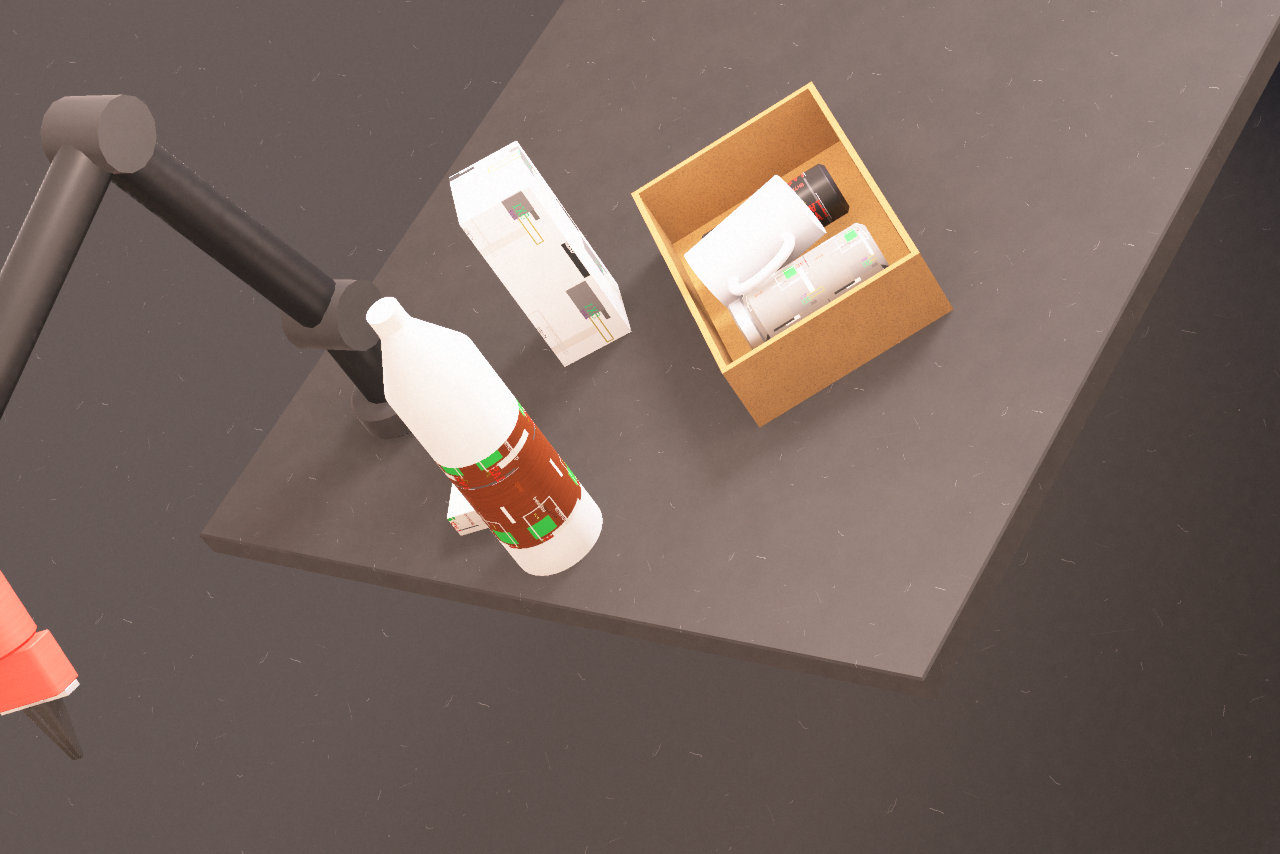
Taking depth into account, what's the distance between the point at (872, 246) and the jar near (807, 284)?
0.07 metres.
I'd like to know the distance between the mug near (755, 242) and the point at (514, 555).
0.35 metres.
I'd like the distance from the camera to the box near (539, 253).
2.77 metres.
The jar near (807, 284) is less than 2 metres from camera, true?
Nope.
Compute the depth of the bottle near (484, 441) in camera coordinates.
2.56 metres.
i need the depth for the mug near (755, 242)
2.70 metres.
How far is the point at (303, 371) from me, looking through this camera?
4.44 metres.
